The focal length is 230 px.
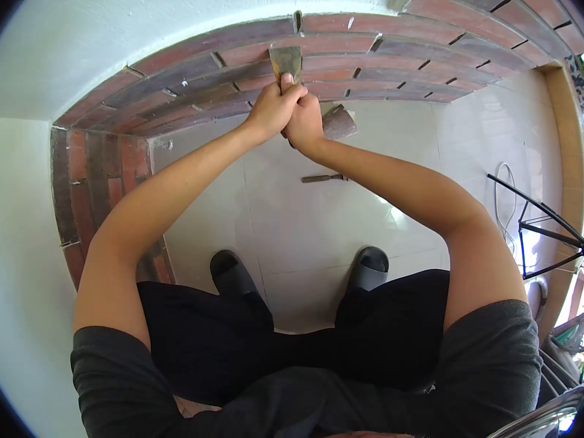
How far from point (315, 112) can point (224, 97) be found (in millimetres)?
245

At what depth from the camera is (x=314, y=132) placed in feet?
1.093

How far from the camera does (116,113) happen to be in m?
0.337

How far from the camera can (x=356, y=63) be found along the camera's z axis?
1.103 ft

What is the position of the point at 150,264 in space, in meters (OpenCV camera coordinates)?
(-0.398, 0.131, 0.532)

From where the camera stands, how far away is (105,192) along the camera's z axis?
421mm

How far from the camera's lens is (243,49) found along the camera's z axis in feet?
0.844

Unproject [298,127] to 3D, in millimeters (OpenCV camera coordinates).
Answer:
(10, -141, 325)

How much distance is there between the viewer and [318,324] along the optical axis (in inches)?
24.90

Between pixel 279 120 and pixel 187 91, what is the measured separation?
0.229 metres

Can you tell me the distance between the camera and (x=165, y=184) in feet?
0.850

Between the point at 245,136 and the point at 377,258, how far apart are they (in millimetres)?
489

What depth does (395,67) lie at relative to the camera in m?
0.331

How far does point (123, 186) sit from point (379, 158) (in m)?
0.631

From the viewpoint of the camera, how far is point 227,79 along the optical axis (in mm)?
360

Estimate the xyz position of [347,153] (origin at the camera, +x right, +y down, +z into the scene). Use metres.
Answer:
(0.082, -0.097, 0.318)

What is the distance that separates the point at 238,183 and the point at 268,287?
1.068 ft
